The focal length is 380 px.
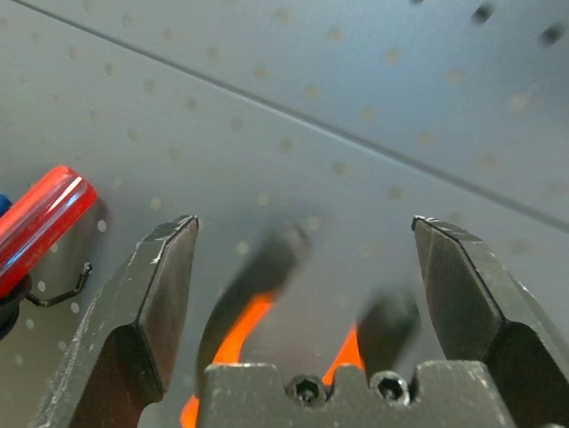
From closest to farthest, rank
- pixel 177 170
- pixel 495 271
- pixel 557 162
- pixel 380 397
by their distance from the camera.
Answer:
pixel 380 397 < pixel 495 271 < pixel 557 162 < pixel 177 170

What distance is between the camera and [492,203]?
146mm

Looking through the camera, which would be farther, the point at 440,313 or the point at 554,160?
the point at 554,160

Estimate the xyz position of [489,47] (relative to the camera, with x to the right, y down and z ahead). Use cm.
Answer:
(7.7, -6.3, 14.3)

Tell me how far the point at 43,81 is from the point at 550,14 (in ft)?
0.772

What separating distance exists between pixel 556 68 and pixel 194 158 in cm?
14.9

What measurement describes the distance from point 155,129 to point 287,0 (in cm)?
8.5

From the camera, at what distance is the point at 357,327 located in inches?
6.44

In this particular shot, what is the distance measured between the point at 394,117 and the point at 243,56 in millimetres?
72

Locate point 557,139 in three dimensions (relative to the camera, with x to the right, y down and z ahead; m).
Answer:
(0.099, -0.027, 0.139)

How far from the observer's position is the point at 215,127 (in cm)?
17.4

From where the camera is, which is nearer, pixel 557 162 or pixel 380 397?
pixel 380 397

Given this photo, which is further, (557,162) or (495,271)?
(557,162)

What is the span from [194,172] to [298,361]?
9.9cm

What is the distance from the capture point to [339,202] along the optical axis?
0.530ft

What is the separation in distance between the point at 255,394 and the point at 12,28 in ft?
0.796

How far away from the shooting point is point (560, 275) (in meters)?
0.142

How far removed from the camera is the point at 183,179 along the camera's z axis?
181 mm

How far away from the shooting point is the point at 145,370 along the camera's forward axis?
8.2 centimetres

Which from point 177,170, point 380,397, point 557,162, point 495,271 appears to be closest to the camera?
point 380,397

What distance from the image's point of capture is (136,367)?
8.1cm

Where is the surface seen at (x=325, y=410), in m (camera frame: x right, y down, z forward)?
(0.006, 0.029, 0.056)

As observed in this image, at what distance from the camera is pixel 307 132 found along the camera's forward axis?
0.163m
